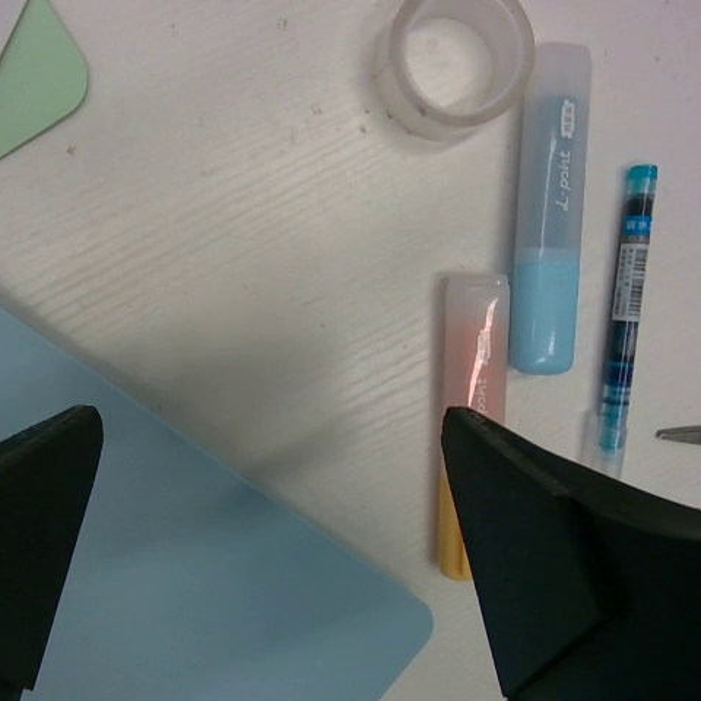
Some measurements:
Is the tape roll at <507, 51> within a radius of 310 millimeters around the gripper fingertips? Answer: Yes
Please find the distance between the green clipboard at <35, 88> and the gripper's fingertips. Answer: Around 136 millimeters
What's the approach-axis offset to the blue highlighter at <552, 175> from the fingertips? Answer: Around 95 millimeters
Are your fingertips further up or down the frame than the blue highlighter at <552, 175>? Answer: Down
